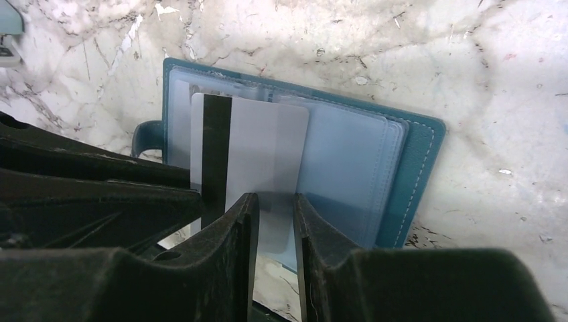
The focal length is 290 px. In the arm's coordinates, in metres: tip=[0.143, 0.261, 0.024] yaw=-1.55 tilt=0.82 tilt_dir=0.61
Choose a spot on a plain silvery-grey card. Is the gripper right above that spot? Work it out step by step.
Plain silvery-grey card: pixel (268, 124)
Spot straight below the gripper: (278, 197)
Gap right in the picture ≈ -0.002 m
Gap up in the picture ≈ 0.038 m
Picture right, in the arm's axes = (cos(yaw), sin(yaw)) = (cos(-1.55), sin(-1.55)) = (0.021, -1.000)
Picture up, in the arm's axes = (-sin(yaw), cos(yaw)) = (1.000, 0.021)
Move = gap right × picture right + gap up × picture up = -0.002 × (0.021, -1.000) + 0.038 × (1.000, 0.021) = (0.038, 0.003) m
Target = tip + move = (0.143, 0.261) + (0.038, 0.003) = (0.181, 0.264) m
Distance to move = √(0.038² + 0.003²) = 0.038 m
Lined up (within 0.02 m)? 0.038 ≥ 0.02, so no
